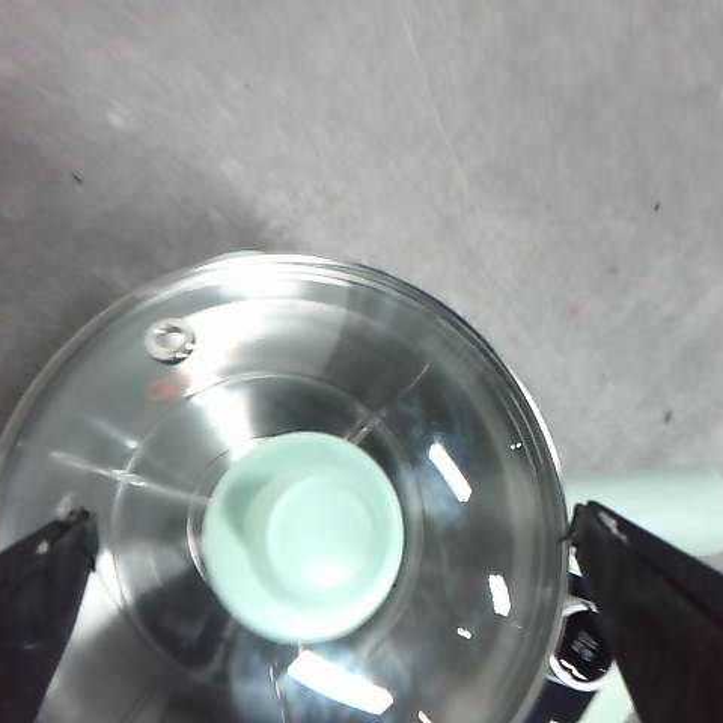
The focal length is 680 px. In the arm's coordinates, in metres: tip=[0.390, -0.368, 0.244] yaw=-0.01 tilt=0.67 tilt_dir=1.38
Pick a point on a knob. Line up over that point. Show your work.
Knob: at (302, 533)
Where the gripper would land: (326, 534)
Gap right in the picture ≈ -0.005 m
Gap up in the picture ≈ 0.000 m
Picture right, in the arm's axes = (cos(yaw), sin(yaw)) = (cos(-0.01), sin(-0.01)) = (1.000, -0.010)
Picture up, in the arm's axes = (-sin(yaw), cos(yaw)) = (0.010, 1.000)
Move = gap right × picture right + gap up × picture up = -0.005 × (1.000, -0.010) + 0.000 × (0.010, 1.000) = (-0.005, 0.000) m
Target = tip + move = (0.390, -0.368) + (-0.005, 0.000) = (0.385, -0.368) m
Distance to move = √((-0.005)² + 0.000²) = 0.005 m
Lined up before moving (within 0.02 m)? 0.005 < 0.02, so yes
